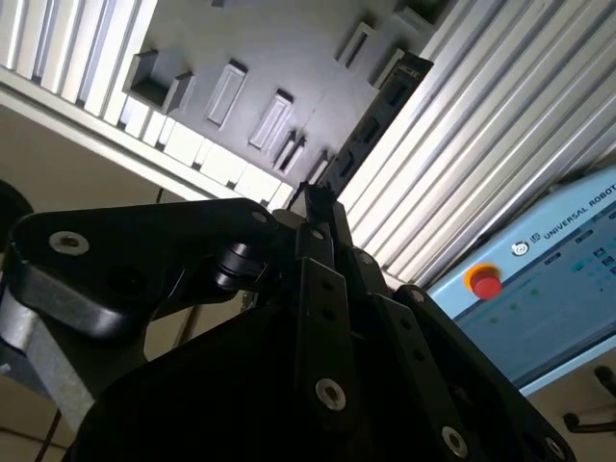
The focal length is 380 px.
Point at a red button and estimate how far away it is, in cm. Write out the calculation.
Position in the image: (486, 286)
Endpoints: (480, 270), (490, 297)
Apparent size = √((490 − 480)² + (297 − 270)²) = 29 px
Real size ≈ 3.0 cm
Depth = focal length × real size / apparent size = 380 × 3.0 / 29 = 39.3 cm
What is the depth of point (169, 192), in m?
0.415
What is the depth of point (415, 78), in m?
0.138
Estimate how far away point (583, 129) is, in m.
0.358
